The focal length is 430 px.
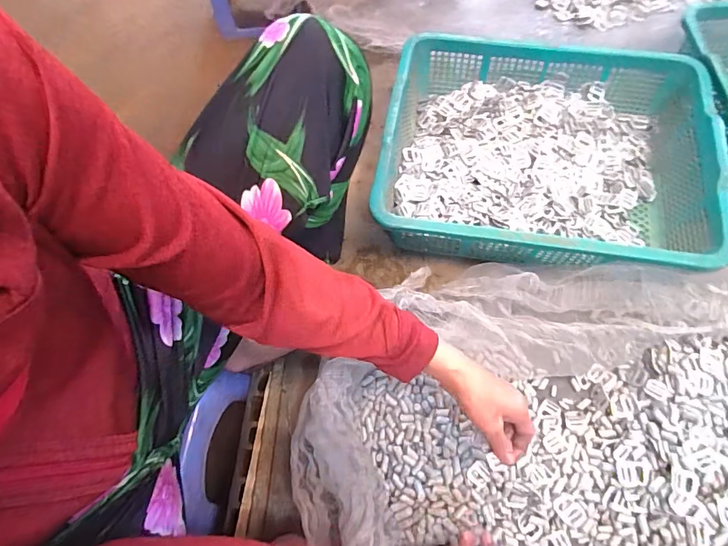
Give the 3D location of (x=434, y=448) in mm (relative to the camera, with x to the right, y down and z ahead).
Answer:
(88, 216, 522)

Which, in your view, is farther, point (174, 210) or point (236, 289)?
point (236, 289)

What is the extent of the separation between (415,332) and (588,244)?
0.297 m

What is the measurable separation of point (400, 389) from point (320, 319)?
0.817ft

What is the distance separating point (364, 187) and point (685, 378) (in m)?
0.548

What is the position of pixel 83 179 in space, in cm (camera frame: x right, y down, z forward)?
(-12.7, -4.3, 20.7)

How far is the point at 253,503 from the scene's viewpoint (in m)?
0.556

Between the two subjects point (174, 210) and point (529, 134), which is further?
point (529, 134)

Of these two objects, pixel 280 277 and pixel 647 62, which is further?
pixel 647 62

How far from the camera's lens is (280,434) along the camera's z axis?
0.593 metres

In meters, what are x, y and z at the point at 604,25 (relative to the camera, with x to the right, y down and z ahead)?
(0.513, -0.526, 0.875)

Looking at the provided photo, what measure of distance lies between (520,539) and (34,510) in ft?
1.608

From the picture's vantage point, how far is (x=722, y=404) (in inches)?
19.24

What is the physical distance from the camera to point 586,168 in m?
0.675

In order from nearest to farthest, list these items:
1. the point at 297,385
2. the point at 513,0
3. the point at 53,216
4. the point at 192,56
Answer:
the point at 53,216
the point at 297,385
the point at 513,0
the point at 192,56

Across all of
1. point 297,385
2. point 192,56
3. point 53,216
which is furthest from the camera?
point 192,56

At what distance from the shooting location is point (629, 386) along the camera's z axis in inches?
21.61

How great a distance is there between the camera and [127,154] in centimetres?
22.5

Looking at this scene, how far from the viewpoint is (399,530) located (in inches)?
19.62

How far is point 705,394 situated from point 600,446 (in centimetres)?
14.4

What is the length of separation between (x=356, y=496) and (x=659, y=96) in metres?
0.789

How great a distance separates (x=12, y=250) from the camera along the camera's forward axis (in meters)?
0.153

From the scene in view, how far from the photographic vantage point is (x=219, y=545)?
34.0 cm
